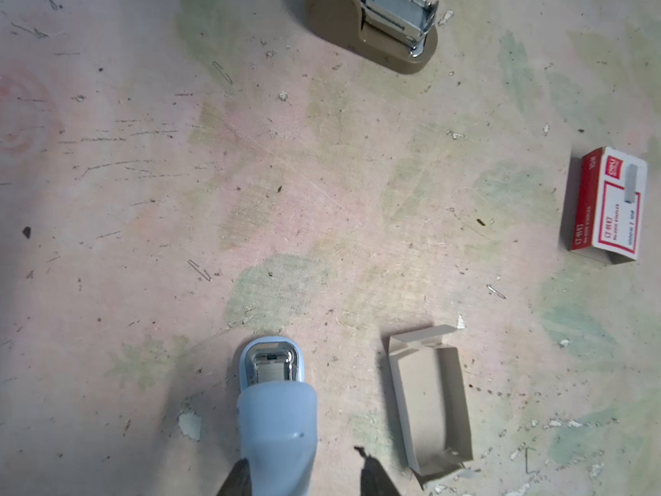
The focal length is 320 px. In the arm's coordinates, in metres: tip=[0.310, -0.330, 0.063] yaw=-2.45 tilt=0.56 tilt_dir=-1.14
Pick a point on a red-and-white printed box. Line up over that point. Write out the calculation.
Red-and-white printed box: at (613, 177)
Spot straight below the gripper: (293, 448)
Gap right in the image ≈ 0.173 m
Gap up in the image ≈ 0.110 m
Image right, in the arm's axes = (cos(yaw), sin(yaw)) = (cos(-2.45), sin(-2.45)) = (-0.770, -0.638)
Image up, in the arm's axes = (-sin(yaw), cos(yaw)) = (0.638, -0.770)
Move = gap right × image right + gap up × image up = 0.173 × (-0.770, -0.638) + 0.110 × (0.638, -0.770) = (-0.063, -0.195) m
New position = tip + move = (0.310, -0.330) + (-0.063, -0.195) = (0.247, -0.525) m
Distance to move = √((-0.063)² + (-0.195)²) = 0.205 m
Lined up to begin with (within 0.02 m)? 0.205 ≥ 0.02, so no
